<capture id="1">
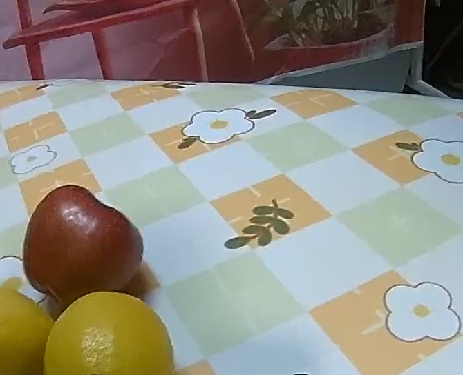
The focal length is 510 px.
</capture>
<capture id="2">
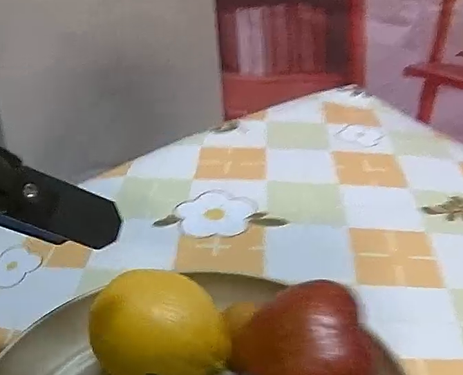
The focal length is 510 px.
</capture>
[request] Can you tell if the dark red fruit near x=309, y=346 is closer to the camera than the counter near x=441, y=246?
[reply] Yes
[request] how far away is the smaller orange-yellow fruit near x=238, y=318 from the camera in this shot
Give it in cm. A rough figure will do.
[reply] 22
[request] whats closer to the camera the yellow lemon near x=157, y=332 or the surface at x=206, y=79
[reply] yellow lemon near x=157, y=332
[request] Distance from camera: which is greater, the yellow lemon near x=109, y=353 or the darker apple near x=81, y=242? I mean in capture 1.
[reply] darker apple
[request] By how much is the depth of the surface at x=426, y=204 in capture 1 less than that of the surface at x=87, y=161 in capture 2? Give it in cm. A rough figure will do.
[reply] 93
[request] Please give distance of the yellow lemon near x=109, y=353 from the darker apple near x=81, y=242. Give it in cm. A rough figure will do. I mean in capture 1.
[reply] 7
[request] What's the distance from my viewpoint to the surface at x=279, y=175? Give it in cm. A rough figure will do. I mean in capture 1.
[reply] 34
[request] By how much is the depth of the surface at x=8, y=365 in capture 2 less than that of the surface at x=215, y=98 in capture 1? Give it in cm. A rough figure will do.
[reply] 24
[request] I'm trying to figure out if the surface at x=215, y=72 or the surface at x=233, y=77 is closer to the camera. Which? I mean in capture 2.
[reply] surface at x=233, y=77
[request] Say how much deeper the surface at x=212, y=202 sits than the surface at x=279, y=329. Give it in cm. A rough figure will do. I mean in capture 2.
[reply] 18
